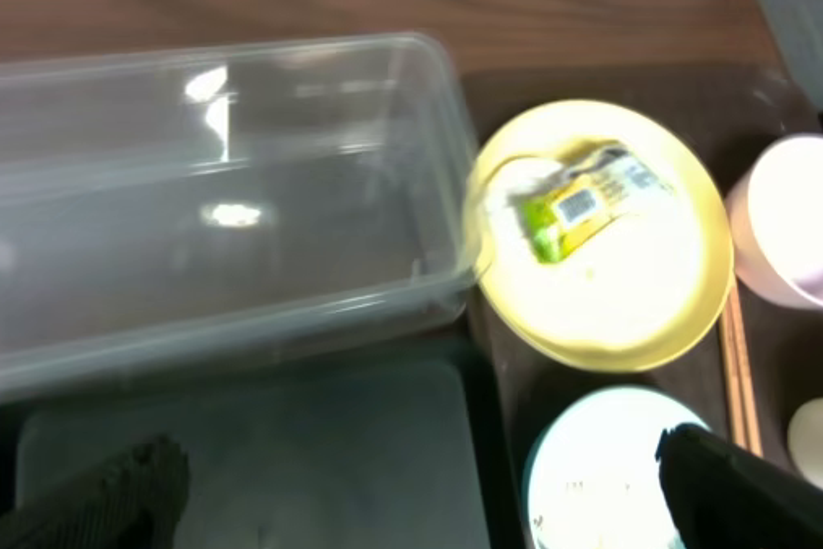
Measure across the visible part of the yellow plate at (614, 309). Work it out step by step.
True size ≈ 18.2 cm
Edges: (567, 101), (631, 369)
Size in the image = sqrt((631 - 567)^2 + (369 - 101)^2) = 276 px
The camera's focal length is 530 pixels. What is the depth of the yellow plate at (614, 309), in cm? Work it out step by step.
Depth = focal length * true size / size in the image = 530 * 18.2 / 276 = 34.9 cm
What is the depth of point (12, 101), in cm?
24.3
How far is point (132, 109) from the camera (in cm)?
26.7
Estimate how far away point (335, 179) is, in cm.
33.9
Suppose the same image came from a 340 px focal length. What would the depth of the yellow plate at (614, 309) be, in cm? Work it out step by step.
Depth = focal length * true size / size in the image = 340 * 18.2 / 276 = 22.4 cm
